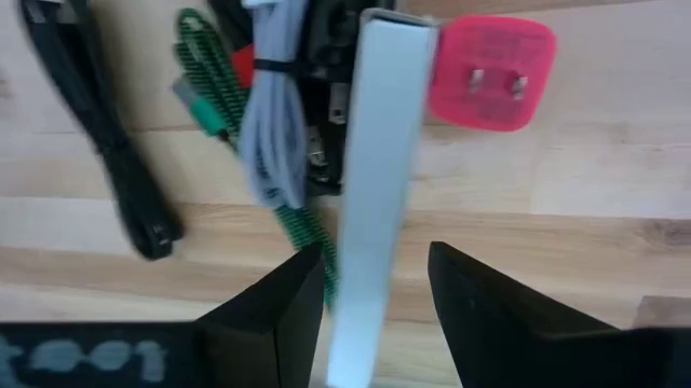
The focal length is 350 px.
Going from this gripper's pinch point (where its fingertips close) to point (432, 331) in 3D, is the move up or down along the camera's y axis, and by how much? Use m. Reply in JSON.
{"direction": "down", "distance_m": 0.063}

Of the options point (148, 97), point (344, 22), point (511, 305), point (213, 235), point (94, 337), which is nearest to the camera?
point (94, 337)

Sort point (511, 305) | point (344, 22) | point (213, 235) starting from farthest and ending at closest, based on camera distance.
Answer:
point (213, 235), point (344, 22), point (511, 305)

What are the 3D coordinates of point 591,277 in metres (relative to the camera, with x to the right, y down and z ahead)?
(0.123, 0.041, 0.175)

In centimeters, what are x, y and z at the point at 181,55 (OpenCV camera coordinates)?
(-7.4, -6.3, 15.4)

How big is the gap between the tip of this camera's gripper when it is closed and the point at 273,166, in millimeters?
54

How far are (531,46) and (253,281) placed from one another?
0.198 m

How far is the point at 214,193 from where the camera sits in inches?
7.99

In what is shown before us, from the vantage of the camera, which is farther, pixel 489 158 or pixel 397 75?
pixel 489 158

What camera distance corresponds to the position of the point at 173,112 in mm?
185

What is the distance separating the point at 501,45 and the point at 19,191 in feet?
1.006

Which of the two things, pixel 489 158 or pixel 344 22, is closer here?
pixel 344 22

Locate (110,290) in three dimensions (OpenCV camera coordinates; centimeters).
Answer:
(-18.2, 7.2, 26.6)

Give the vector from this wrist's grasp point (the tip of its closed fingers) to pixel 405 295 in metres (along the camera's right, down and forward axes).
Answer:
(0.024, 0.039, 0.096)

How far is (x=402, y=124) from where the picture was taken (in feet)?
0.254

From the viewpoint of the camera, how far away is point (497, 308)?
0.222ft

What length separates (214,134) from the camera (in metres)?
0.167

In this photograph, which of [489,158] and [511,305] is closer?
[511,305]

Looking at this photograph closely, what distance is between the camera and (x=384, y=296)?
3.97 inches

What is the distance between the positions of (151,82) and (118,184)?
60 millimetres

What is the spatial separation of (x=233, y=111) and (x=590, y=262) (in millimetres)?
187

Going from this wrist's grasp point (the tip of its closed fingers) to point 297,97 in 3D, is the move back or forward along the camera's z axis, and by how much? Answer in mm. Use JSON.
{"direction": "forward", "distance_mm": 22}

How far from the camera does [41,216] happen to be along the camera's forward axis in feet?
0.804

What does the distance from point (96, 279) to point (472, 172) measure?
0.917ft

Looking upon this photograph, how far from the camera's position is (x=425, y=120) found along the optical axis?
0.159m

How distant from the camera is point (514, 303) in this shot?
0.219 ft

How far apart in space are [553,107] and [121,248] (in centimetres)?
27.3
